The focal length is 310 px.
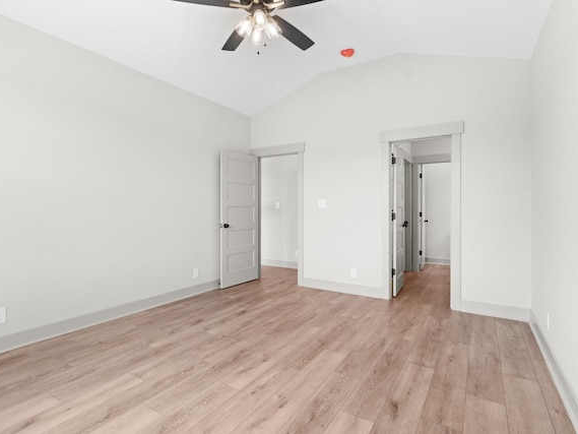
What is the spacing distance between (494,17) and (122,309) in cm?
474

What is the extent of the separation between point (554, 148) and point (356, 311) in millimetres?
2406

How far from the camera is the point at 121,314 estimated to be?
348 centimetres

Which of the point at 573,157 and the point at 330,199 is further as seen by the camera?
the point at 330,199

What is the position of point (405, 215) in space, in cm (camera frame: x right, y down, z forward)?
(218, -2, 593)

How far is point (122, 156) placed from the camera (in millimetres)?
3502

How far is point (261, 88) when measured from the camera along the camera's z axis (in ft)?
15.5

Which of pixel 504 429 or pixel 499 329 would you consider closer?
pixel 504 429

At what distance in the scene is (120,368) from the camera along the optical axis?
2.34 metres

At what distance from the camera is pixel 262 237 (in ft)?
22.6

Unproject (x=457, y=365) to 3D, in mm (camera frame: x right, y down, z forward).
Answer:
(1291, 1139, 2440)

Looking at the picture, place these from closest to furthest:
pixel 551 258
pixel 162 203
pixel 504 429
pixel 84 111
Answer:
pixel 504 429
pixel 551 258
pixel 84 111
pixel 162 203

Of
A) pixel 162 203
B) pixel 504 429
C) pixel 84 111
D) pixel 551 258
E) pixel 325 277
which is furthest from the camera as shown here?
pixel 325 277

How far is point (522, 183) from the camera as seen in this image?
3.44 m

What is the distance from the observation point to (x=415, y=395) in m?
2.03

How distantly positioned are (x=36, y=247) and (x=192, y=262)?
1.88 m

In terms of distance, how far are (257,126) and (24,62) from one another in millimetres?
3184

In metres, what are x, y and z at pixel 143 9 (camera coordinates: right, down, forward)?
(-1.35, -1.93, 2.86)

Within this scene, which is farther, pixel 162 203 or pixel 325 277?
pixel 325 277

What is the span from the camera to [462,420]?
1797 millimetres

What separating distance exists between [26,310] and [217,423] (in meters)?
2.23

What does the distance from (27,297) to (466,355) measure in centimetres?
384

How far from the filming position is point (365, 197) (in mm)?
4361
